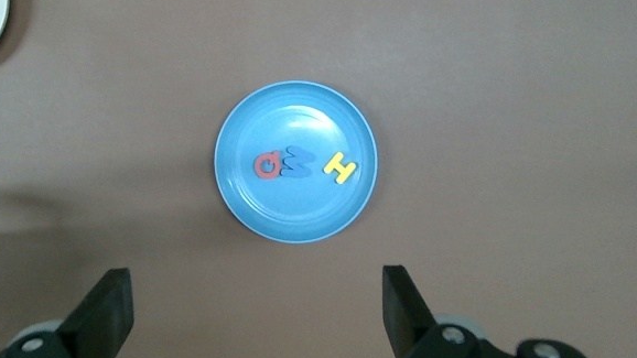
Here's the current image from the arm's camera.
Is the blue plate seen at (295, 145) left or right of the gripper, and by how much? right: 2.6 cm
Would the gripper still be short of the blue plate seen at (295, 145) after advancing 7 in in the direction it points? yep
